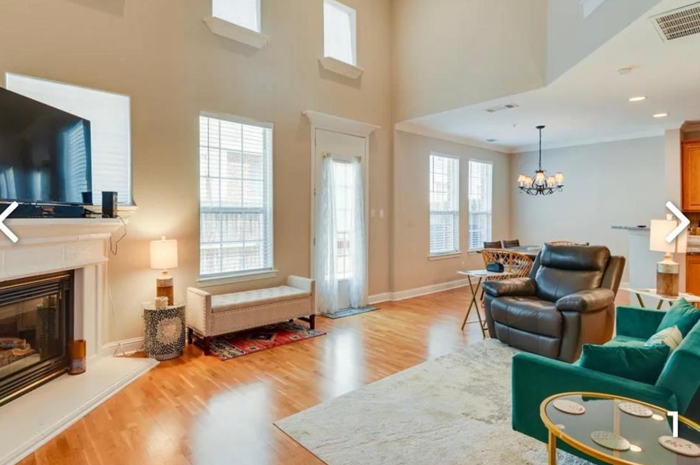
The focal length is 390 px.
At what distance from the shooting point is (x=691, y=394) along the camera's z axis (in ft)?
5.49

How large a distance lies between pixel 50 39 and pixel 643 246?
21.9ft

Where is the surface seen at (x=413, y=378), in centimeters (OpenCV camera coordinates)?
(52, 120, 323)

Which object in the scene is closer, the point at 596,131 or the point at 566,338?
the point at 566,338

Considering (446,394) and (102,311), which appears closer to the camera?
(446,394)

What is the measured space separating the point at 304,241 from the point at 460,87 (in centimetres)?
298

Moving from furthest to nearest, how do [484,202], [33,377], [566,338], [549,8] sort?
[484,202]
[549,8]
[566,338]
[33,377]

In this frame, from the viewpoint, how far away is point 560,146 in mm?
7839

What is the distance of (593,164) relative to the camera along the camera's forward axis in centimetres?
744

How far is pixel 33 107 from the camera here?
278 cm

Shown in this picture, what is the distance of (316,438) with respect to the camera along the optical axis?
234cm

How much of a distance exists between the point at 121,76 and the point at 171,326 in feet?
7.96

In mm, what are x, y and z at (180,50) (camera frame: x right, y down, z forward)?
(-1772, -1901, 3996)

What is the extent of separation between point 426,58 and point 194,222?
4.03 metres

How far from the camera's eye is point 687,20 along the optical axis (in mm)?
2895

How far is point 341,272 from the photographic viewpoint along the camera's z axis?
18.5 ft

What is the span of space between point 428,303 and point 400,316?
950 millimetres

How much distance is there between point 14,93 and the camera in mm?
2658

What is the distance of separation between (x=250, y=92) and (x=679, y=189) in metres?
6.46

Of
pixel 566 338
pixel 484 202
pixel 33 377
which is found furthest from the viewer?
pixel 484 202

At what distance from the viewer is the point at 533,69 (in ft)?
14.8

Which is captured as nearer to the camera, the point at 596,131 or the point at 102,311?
the point at 102,311

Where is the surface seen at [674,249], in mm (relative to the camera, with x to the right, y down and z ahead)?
(2884, 151, 3512)
